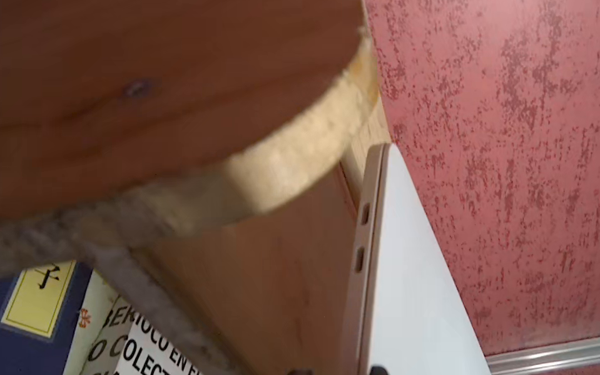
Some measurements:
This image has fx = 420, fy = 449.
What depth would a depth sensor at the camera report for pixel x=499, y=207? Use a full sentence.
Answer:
The distance between the lens and pixel x=499, y=207 is 20.9 inches.
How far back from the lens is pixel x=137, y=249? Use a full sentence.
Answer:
From the lens, pixel x=137, y=249 is about 3.6 inches away.
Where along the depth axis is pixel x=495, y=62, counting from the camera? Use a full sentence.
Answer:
Pixel x=495, y=62 is at a depth of 15.2 inches.
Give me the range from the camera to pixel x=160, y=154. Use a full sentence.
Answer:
In this image, the depth of pixel x=160, y=154 is roughly 3.3 inches.
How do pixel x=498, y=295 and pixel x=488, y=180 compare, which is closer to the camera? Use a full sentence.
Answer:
Looking at pixel x=498, y=295 and pixel x=488, y=180, what sits nearer the lens is pixel x=488, y=180.
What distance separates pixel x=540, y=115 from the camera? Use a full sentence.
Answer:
Pixel x=540, y=115 has a depth from the camera of 16.7 inches.
